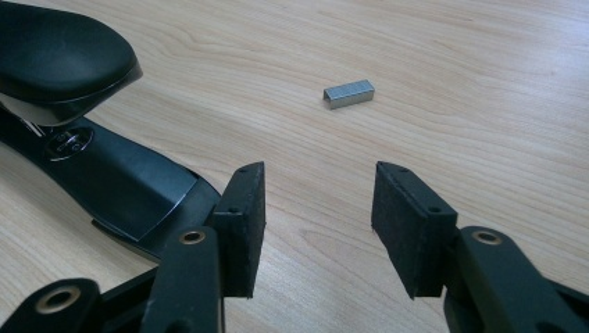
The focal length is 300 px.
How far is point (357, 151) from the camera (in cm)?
19.3
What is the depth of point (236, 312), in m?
0.134
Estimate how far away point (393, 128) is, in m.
0.205
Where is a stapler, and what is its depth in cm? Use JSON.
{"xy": [63, 63], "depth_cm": 8.1}
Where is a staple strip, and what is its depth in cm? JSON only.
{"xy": [349, 95], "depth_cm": 21.2}
